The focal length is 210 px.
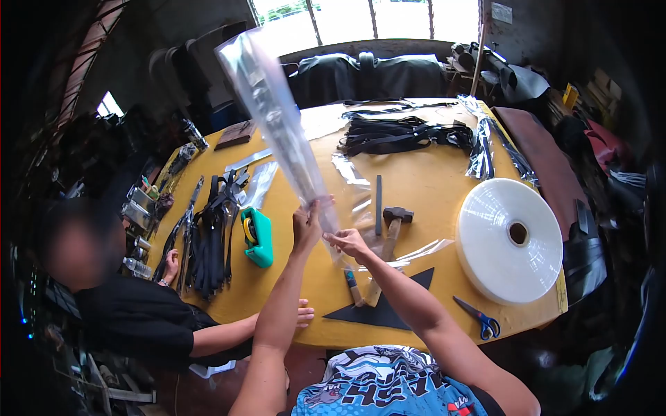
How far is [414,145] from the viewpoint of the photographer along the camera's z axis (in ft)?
2.889

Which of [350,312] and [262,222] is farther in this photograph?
[262,222]

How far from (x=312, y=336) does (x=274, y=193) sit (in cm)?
72.7

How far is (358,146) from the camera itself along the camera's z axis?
2.996 ft

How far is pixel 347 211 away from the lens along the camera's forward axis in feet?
2.520

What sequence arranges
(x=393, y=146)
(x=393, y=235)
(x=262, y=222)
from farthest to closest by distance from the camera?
(x=393, y=146), (x=262, y=222), (x=393, y=235)

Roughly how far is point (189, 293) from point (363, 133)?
1.072 meters

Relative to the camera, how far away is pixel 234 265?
29.79 inches

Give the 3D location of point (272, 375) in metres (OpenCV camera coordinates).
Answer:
(-0.097, 0.248, 0.245)

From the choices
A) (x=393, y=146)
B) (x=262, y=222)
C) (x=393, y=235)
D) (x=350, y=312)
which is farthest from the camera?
(x=393, y=146)

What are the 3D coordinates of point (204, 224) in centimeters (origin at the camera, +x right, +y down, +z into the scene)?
(-62.9, 5.5, 88.4)

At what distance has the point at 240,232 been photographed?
33.02 inches

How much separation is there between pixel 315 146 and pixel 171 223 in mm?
937

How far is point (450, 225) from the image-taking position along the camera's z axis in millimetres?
669

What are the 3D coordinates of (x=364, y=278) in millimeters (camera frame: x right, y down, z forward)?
(87, 201, 631)

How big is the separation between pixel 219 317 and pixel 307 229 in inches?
22.68

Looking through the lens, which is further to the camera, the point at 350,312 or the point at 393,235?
the point at 393,235

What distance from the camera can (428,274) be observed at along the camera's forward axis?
0.600 meters

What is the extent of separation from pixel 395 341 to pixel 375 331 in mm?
66

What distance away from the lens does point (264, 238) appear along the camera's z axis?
73.5 cm

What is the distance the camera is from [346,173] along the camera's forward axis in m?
0.841

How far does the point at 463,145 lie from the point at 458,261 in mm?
575
